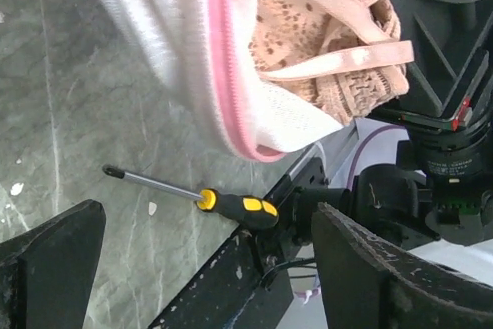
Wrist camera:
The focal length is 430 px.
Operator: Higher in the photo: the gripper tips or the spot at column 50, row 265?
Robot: the gripper tips
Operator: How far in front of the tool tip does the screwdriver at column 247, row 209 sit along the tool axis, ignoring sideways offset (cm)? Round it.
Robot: 13 cm
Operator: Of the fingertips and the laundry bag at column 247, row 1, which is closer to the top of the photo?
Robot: the laundry bag at column 247, row 1
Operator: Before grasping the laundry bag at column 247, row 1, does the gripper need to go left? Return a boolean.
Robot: false
